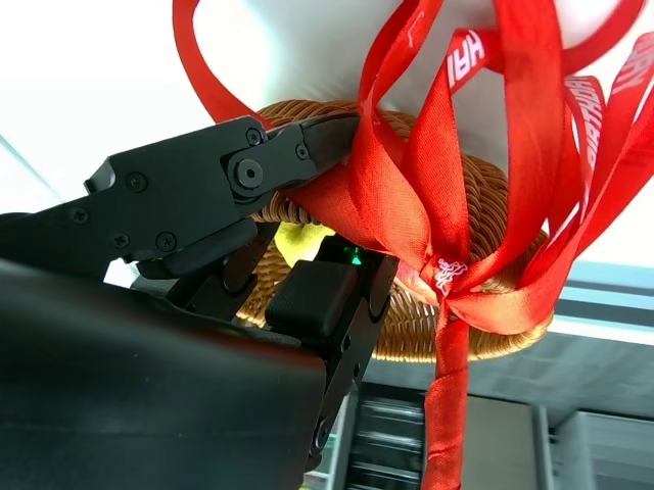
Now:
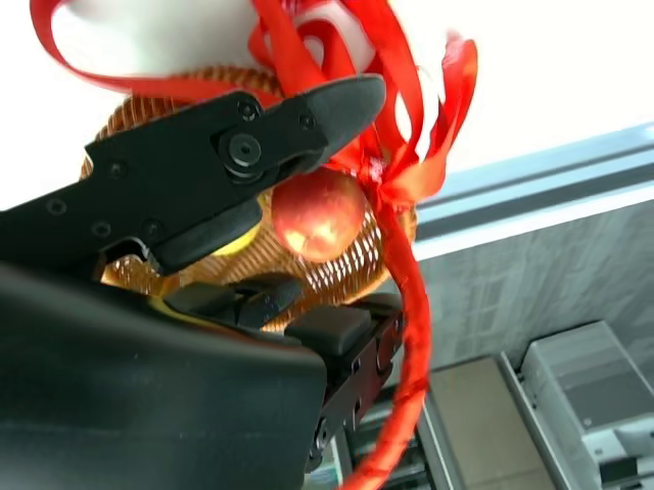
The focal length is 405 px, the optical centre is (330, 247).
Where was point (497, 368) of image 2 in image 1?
[530, 418]
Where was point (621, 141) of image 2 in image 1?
out of view
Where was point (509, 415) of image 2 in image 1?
[524, 470]
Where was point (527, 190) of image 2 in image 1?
[632, 301]
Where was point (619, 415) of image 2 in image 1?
out of view
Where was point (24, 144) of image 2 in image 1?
[122, 103]
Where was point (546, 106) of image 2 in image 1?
out of view
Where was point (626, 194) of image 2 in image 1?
out of view
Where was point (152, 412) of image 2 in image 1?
on the gripper
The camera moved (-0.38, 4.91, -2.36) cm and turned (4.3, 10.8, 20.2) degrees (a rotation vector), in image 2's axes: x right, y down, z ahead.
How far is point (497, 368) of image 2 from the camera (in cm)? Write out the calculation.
Same point in image 1: (530, 418)
Lens distortion: small
Corrected for the turn = (530, 418) rotated by (-4.3, -10.8, -20.2) degrees = (495, 375)
Disparity in y = 375 - 368 = 7 px, too small to triangulate
Depth by eye ≈ 320.6 cm
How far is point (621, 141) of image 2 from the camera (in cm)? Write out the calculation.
Same point in image 1: out of view, so can't triangulate
Depth by eye ≈ 37.0 cm
